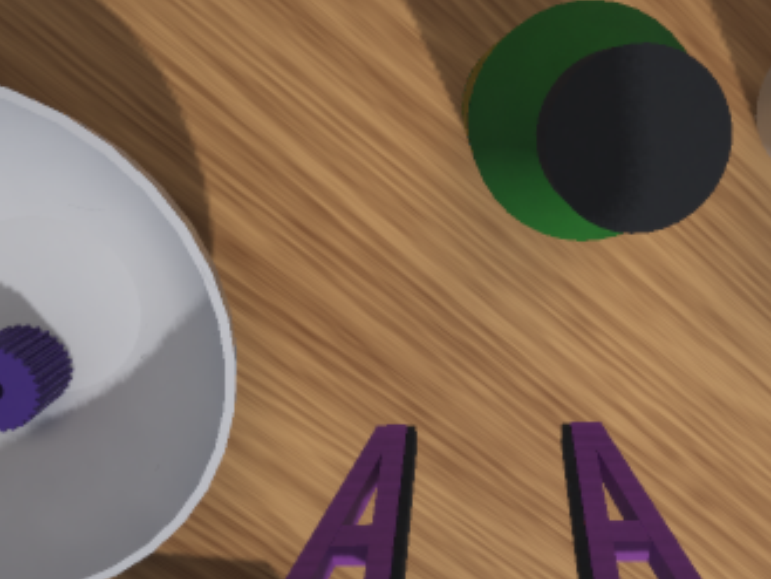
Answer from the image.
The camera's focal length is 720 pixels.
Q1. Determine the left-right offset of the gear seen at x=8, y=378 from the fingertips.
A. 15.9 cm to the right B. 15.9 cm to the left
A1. B. 15.9 cm to the left

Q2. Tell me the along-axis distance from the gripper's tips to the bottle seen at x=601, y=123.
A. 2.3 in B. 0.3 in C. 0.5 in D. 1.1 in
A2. D. 1.1 in

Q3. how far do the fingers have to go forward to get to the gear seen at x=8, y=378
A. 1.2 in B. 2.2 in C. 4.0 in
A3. C. 4.0 in

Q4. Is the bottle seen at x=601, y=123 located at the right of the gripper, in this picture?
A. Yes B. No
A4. A. Yes

